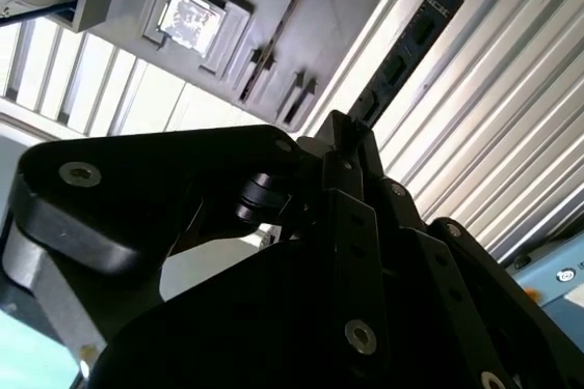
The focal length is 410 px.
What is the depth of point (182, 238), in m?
0.09
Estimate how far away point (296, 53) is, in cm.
29.8
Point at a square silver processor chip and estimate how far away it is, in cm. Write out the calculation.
Position in the image: (190, 21)
Endpoints: (165, 7), (216, 35)
Size in pixels = sqrt((216 - 165)^2 + (35 - 7)^2) = 58 px
Actual size: about 3.7 cm
Distance from the camera = focal length * actual size / size in pixels = 410 * 3.7 / 58 = 26.2 cm
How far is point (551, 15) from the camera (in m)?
0.29
